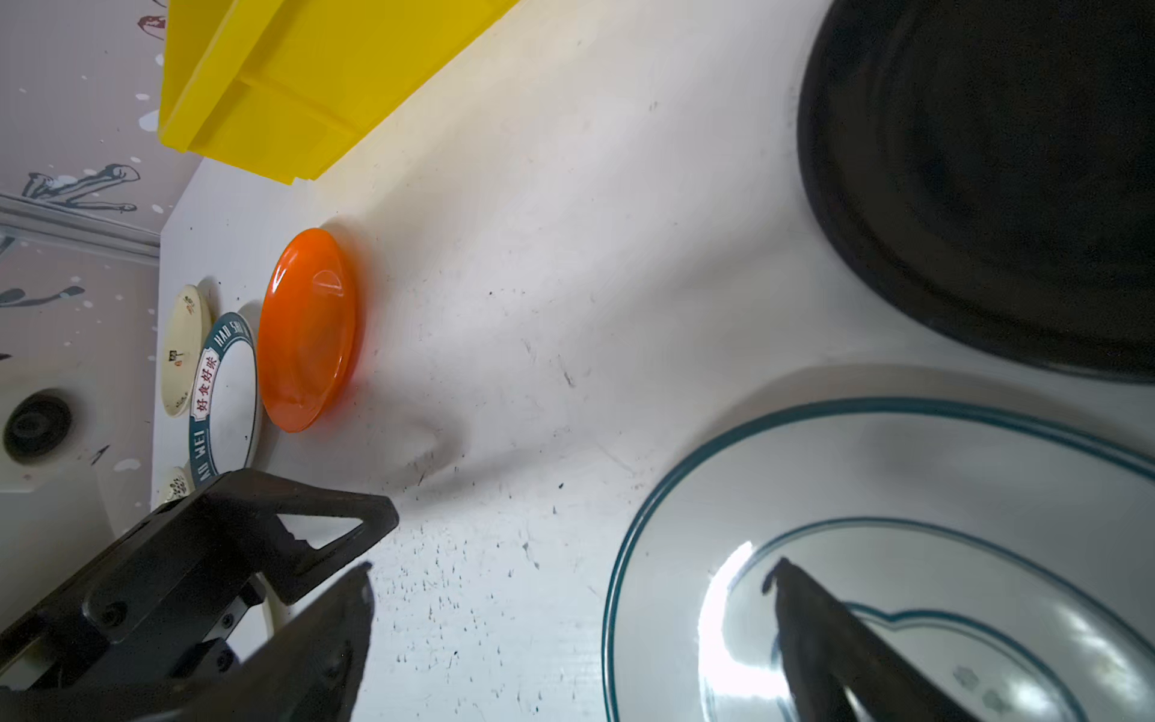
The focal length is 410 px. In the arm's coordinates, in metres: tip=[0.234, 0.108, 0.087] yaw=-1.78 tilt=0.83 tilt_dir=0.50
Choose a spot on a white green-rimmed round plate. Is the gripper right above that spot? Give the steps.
White green-rimmed round plate: pixel (968, 520)
Going straight down, the gripper lands at: (681, 527)
Error right in the picture ≈ 0.080 m
Error up in the picture ≈ 0.011 m
Picture right, in the arm's axes = (cos(yaw), sin(yaw)) = (cos(-1.78), sin(-1.78)) = (-0.208, -0.978)
Picture up, in the arm's axes = (-sin(yaw), cos(yaw)) = (0.978, -0.208)
Move = error right × picture right + error up × picture up = 0.080 × (-0.208, -0.978) + 0.011 × (0.978, -0.208) = (-0.006, -0.081) m
Target = tip + move = (0.234, 0.108) + (-0.006, -0.081) = (0.228, 0.027) m
Length of the move = √((-0.006)² + (-0.081)²) = 0.081 m
Lined up (within 0.02 m)? 0.081 ≥ 0.02, so no
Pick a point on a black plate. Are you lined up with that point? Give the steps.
Black plate: pixel (976, 111)
Going straight down, the gripper lands at: (681, 527)
Error right in the picture ≈ 0.091 m
Error up in the picture ≈ 0.121 m
Picture right, in the arm's axes = (cos(yaw), sin(yaw)) = (cos(-1.78), sin(-1.78)) = (-0.208, -0.978)
Picture up, in the arm's axes = (-sin(yaw), cos(yaw)) = (0.978, -0.208)
Move = error right × picture right + error up × picture up = 0.091 × (-0.208, -0.978) + 0.121 × (0.978, -0.208) = (0.099, -0.114) m
Target = tip + move = (0.234, 0.108) + (0.099, -0.114) = (0.333, -0.006) m
Length of the move = √(0.099² + (-0.114)²) = 0.151 m
Lined up (within 0.02 m)? 0.151 ≥ 0.02, so no
